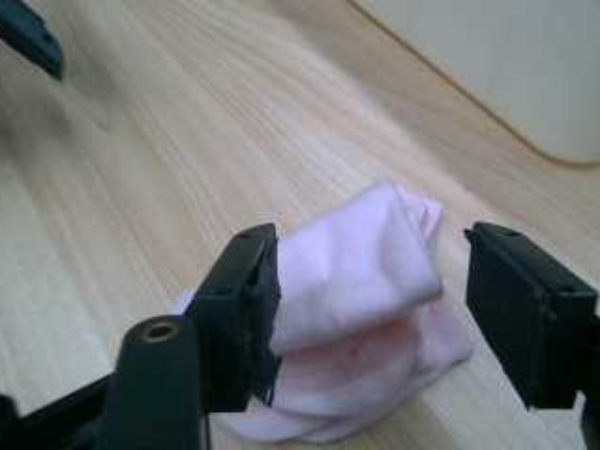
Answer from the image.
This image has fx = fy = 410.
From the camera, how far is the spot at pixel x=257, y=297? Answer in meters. I'd estimate 0.08 m.
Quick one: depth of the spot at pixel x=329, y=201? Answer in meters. Estimated at 0.17 m.
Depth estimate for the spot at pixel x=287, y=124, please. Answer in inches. I'd estimate 8 in.
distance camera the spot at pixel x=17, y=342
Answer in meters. Estimated at 0.15 m.
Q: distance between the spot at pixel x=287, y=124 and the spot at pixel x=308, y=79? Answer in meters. 0.03 m
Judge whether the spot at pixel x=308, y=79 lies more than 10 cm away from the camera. Yes
